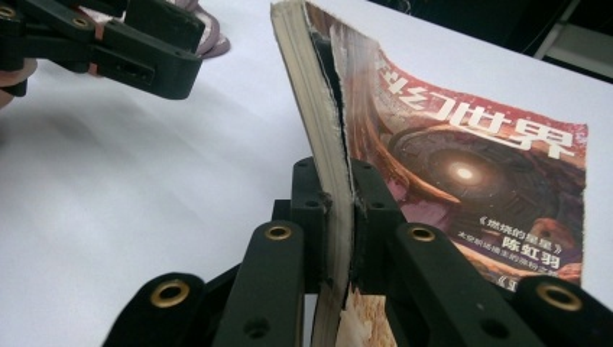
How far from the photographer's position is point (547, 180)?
20.8 cm

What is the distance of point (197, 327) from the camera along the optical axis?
0.054m

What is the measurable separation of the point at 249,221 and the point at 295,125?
0.089 metres

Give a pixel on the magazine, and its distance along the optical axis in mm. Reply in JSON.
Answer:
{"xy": [464, 174], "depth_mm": 198}

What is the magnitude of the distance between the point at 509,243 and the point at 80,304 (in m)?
0.209

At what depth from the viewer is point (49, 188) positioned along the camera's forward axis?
16.8cm

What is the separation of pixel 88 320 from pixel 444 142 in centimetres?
22.2

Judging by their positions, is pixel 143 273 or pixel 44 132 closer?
pixel 143 273

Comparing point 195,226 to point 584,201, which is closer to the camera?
point 195,226

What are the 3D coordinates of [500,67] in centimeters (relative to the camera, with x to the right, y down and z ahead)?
(21.0, -11.5, 33.4)

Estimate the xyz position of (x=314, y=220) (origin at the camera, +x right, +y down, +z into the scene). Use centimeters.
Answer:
(0.2, 1.1, 7.9)

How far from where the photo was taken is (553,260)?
0.540 feet

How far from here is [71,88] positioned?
22.9 centimetres

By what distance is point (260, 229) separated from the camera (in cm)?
7.5

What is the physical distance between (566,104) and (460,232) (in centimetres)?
22.3

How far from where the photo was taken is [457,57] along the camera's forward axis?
33.8 centimetres

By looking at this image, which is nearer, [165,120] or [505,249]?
[505,249]

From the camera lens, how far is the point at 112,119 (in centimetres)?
21.0
